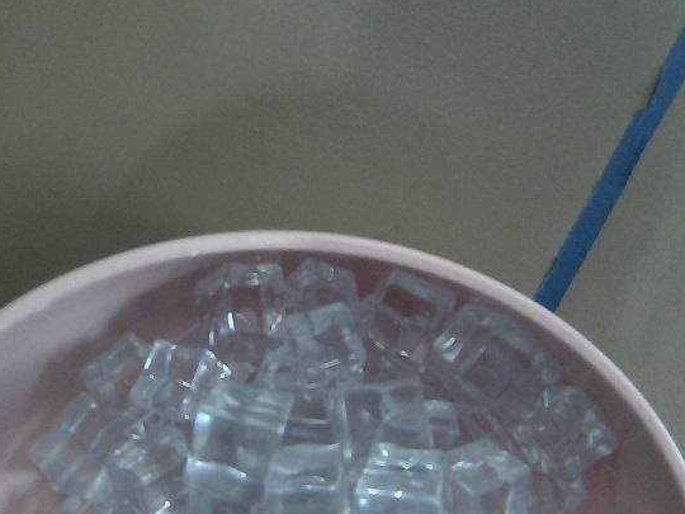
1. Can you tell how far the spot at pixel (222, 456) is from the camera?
Approx. 162 millimeters
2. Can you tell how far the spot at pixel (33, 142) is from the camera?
Approx. 209 millimeters
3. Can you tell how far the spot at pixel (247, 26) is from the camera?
Approx. 202 millimeters
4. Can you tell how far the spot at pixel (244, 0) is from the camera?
Approx. 201 millimeters
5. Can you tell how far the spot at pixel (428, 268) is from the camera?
Approx. 118 millimeters
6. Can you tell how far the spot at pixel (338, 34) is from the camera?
Approx. 203 millimeters
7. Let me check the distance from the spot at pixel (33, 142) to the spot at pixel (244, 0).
Approx. 89 millimeters
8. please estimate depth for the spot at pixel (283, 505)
Approx. 164 millimeters
